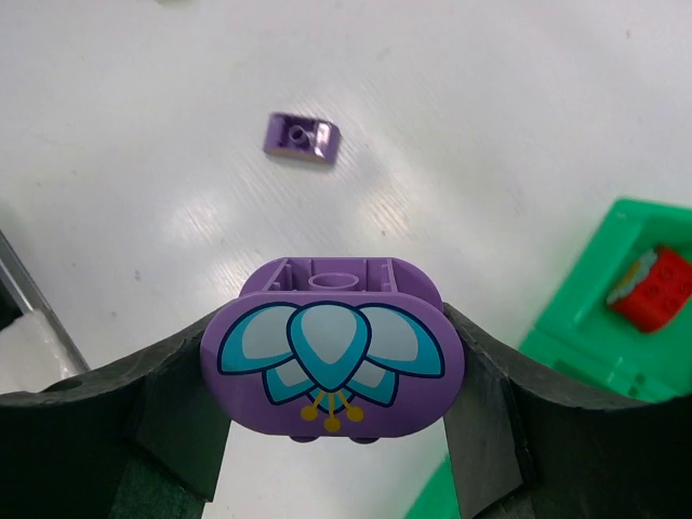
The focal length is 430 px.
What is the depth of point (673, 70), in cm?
35.0
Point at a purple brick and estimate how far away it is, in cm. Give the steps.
Position in the image: (298, 137)
Endpoints: (267, 132), (338, 144)
Span in pixels = sqrt((338 - 267)**2 + (144 - 132)**2) = 72 px
Actual span ~ 6.1 cm
Depth = focal length * actual span / span in pixels = 430 * 6.1 / 72 = 36.4 cm
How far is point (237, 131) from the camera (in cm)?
38.0
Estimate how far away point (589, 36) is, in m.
0.358
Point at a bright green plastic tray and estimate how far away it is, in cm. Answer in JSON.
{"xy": [580, 337], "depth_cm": 28.9}
